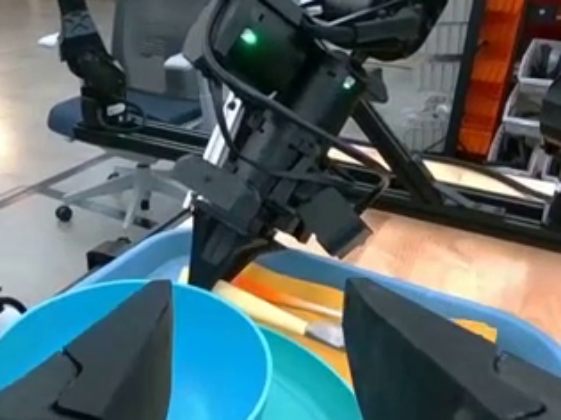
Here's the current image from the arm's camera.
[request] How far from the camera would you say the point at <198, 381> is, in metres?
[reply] 0.340 m
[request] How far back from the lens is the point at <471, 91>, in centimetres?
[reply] 260.0 cm
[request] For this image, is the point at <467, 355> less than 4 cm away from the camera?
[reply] no
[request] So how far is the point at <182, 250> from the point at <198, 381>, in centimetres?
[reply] 20.9 cm
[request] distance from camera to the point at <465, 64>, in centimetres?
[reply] 253.9 cm
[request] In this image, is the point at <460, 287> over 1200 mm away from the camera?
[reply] no
